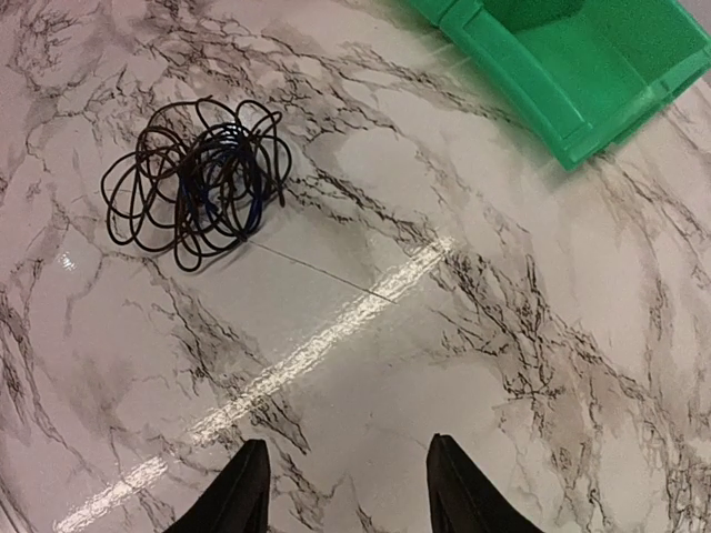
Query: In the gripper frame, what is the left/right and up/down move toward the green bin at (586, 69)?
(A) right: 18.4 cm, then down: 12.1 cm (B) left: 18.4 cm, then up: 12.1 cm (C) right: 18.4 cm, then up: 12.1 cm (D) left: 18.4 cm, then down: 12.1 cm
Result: C
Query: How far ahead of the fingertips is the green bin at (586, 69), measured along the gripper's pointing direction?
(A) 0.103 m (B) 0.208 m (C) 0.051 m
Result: B
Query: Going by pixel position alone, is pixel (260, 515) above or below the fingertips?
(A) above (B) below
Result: B
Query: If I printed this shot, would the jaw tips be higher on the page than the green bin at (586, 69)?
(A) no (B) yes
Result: A
